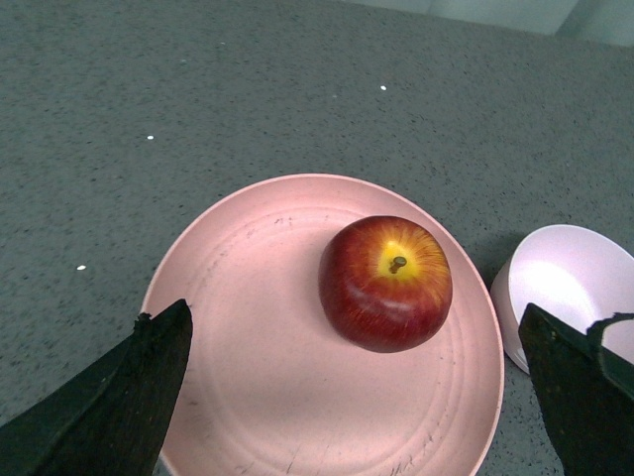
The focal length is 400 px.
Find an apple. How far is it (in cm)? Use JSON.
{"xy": [386, 288], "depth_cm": 20.6}
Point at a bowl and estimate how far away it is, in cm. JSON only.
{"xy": [569, 270], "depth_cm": 30.8}
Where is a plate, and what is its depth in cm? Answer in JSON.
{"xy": [280, 397], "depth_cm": 23.9}
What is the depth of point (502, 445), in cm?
25.4
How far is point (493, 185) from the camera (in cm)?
34.9
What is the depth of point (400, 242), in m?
0.218
